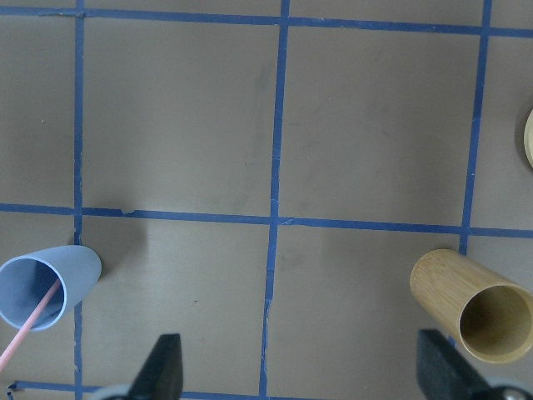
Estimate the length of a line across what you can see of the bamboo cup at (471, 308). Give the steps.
Actual size ≈ 7.5 cm
Edges: (455, 339), (491, 272)
Size in the image = √((491 − 455)² + (339 − 272)²) = 76 px
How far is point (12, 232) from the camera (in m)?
0.49
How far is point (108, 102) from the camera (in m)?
0.47
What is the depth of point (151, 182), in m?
0.48
